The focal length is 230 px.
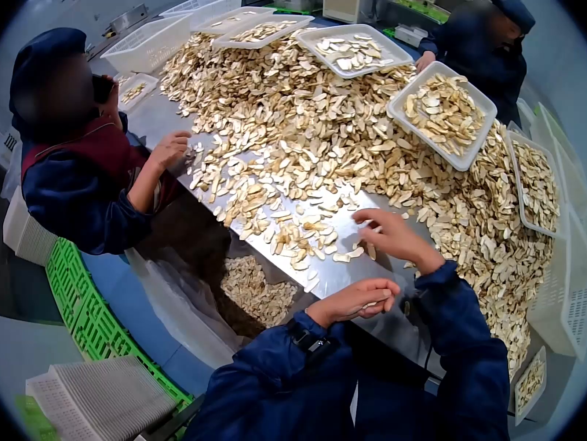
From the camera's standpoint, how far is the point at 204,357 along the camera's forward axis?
0.540m

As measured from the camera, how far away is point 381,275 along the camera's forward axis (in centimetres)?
43.4

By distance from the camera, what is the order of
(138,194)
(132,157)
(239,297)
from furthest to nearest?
(239,297), (132,157), (138,194)

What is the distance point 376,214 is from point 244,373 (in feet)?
1.188

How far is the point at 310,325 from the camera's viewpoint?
36.0 cm

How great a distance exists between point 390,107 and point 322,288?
39.2cm

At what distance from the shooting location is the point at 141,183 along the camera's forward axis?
1.389 ft

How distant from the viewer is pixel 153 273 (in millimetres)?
500

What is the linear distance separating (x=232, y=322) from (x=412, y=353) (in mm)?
810

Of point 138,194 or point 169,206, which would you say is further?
point 169,206

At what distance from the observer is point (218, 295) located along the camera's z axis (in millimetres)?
956

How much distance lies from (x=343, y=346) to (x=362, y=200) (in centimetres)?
33.4

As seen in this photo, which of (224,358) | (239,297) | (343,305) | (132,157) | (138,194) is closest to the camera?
(343,305)

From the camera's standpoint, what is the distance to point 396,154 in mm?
462

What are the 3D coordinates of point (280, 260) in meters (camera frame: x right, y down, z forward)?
(-0.026, 0.081, 0.450)

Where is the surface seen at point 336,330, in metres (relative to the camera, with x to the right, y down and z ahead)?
(0.096, 0.248, 0.456)

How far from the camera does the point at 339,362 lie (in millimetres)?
411

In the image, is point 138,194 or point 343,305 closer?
point 343,305

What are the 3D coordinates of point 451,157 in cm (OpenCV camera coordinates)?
(30.8, -12.1, 34.4)

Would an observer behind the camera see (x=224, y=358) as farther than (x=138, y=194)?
Yes

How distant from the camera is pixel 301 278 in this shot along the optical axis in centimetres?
44.1

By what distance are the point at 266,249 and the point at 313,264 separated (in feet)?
0.332

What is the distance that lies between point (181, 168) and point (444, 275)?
2.063ft
